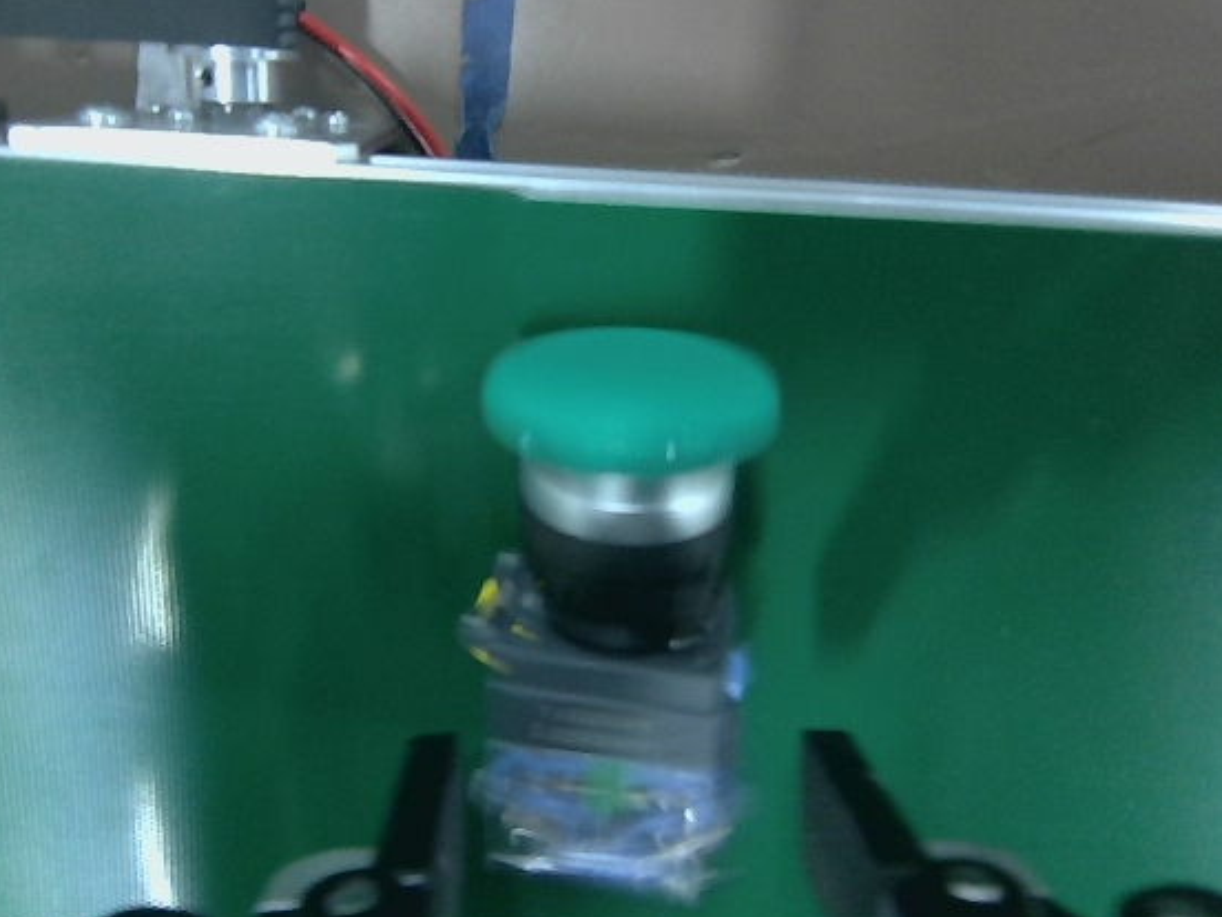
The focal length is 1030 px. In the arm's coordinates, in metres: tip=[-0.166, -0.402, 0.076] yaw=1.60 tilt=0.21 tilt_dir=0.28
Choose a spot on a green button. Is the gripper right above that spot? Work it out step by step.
Green button: pixel (625, 528)
Where the gripper would land: (625, 788)
Gap right in the picture ≈ -0.002 m
Gap up in the picture ≈ 0.047 m
Picture right, in the arm's axes = (cos(yaw), sin(yaw)) = (cos(1.60), sin(1.60)) = (-0.029, 1.000)
Picture up, in the arm's axes = (-sin(yaw), cos(yaw)) = (-1.000, -0.029)
Move = gap right × picture right + gap up × picture up = -0.002 × (-0.029, 1.000) + 0.047 × (-1.000, -0.029) = (-0.047, -0.003) m
New position = tip + move = (-0.166, -0.402) + (-0.047, -0.003) = (-0.213, -0.405) m
Length of the move = √((-0.047)² + (-0.003)²) = 0.047 m
Lined up (within 0.02 m)? 0.047 ≥ 0.02, so no
